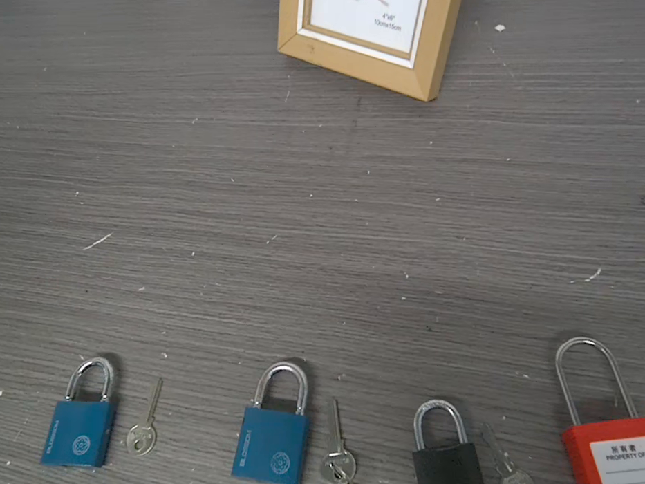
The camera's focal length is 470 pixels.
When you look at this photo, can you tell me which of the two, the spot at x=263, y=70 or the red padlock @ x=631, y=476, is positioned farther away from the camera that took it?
I think the spot at x=263, y=70.
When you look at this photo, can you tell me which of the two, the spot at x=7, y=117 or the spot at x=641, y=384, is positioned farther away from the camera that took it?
I think the spot at x=7, y=117.
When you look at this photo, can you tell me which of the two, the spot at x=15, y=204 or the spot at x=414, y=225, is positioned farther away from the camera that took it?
I think the spot at x=15, y=204.
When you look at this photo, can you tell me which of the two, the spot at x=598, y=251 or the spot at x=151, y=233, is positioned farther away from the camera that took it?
I think the spot at x=151, y=233.
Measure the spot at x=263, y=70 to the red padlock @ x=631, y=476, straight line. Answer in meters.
About 0.371 m.
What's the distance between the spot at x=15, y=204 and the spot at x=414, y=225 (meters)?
~0.335 m
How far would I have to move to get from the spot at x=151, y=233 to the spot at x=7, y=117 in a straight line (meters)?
0.234 m or so.
